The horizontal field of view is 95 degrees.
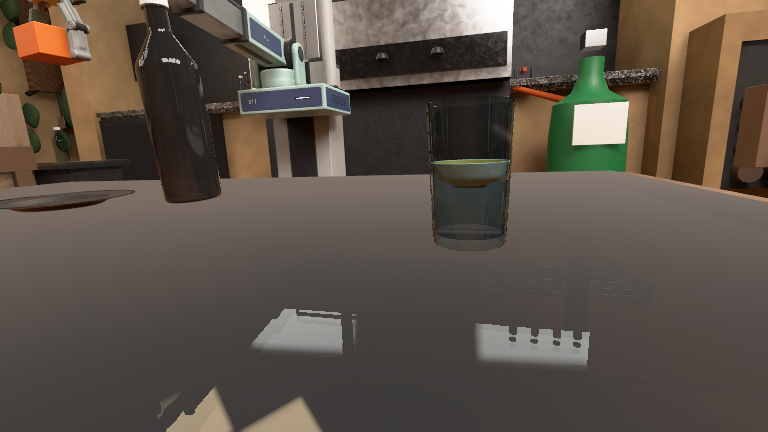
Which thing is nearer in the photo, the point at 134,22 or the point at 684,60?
the point at 684,60

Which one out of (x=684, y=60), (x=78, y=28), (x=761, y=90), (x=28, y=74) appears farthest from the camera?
(x=28, y=74)

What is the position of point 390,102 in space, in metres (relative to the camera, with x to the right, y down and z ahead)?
(0.044, -0.767, 2.367)

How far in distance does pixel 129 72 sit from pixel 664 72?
4295mm

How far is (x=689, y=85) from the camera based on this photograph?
1.910m

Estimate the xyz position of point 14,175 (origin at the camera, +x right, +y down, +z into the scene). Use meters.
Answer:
(-2.127, -0.233, 2.016)

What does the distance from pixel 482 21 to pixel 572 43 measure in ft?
3.888

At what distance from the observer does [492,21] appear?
1.996 metres

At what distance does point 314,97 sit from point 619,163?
1.578 m

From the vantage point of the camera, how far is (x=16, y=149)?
2.011m

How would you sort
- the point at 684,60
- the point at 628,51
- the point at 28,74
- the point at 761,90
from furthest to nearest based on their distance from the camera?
the point at 28,74
the point at 628,51
the point at 684,60
the point at 761,90

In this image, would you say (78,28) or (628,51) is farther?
(628,51)

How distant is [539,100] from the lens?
2.333 meters

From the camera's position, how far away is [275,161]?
2656 mm

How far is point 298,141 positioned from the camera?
5.081ft

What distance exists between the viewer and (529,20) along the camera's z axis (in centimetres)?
277.0

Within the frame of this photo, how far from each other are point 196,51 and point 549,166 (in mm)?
3466

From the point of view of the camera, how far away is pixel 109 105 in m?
3.166

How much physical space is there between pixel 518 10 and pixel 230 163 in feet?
8.716

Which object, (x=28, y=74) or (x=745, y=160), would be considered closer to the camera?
(x=745, y=160)

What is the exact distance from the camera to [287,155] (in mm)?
1575

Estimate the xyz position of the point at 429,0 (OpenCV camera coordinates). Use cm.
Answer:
(26.6, -126.1, 205.0)

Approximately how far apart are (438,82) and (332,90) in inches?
40.72
